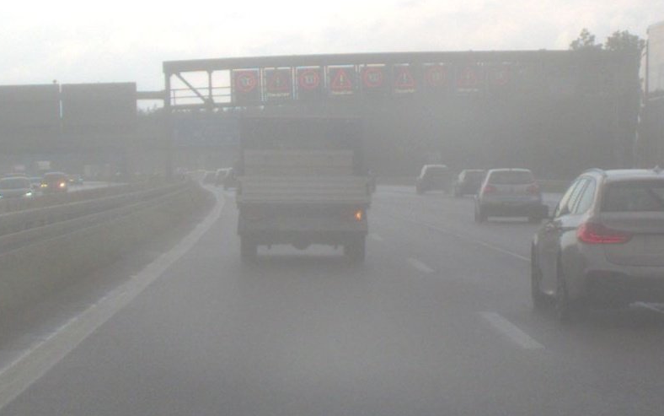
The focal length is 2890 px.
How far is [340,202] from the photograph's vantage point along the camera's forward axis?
150ft

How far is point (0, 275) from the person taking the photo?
94.8ft

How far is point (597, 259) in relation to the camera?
25.5 m

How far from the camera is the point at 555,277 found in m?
25.4

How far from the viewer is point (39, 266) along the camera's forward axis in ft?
103

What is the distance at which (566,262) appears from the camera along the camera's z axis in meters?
25.5

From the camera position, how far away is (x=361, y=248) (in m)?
43.4

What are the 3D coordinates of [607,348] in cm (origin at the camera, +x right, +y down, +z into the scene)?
(241, 122, 2527)

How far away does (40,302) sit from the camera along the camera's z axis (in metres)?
28.7

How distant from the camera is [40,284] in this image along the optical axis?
30.3m
